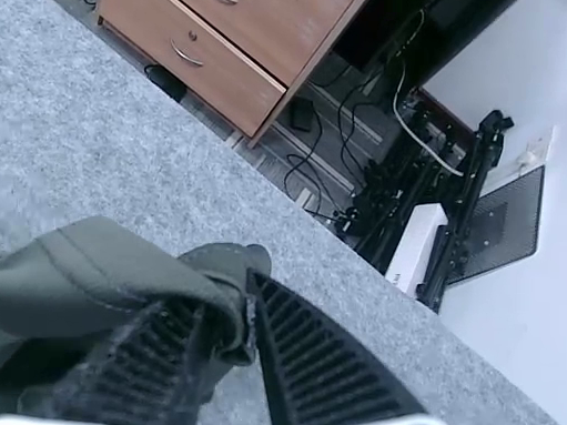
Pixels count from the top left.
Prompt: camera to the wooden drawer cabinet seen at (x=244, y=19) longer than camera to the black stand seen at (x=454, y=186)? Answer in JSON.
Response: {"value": false}

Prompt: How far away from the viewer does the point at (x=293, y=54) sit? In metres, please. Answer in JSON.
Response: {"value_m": 1.007}

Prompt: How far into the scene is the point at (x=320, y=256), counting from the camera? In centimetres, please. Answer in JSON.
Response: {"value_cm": 35.3}

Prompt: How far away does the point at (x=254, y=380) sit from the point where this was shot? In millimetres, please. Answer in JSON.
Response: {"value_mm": 302}

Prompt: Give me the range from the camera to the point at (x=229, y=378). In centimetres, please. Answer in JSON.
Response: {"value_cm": 29.6}

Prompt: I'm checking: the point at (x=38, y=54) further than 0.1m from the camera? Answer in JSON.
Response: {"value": true}

